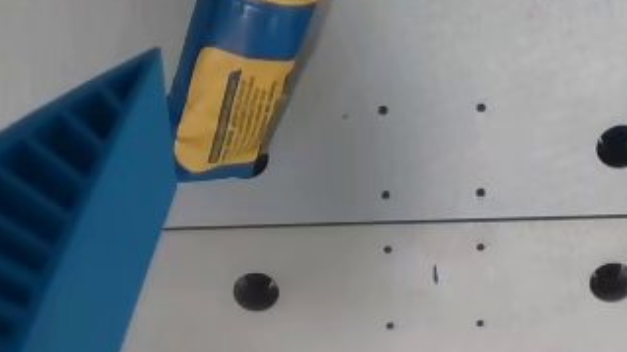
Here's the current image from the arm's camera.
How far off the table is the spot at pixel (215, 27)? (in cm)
The spot at pixel (215, 27) is 2.9 centimeters above the table.
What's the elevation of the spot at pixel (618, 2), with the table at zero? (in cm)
The spot at pixel (618, 2) is 0.0 centimeters above the table.
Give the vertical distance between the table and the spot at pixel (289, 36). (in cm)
Measured up from the table, the spot at pixel (289, 36) is at 2.7 centimeters.
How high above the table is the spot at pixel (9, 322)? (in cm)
Measured up from the table, the spot at pixel (9, 322) is at 29.9 centimeters.
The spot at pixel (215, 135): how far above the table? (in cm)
Relative to the table, the height of the spot at pixel (215, 135) is 2.8 centimeters.
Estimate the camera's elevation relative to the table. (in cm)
The lens's height over the table is 38.5 centimeters.
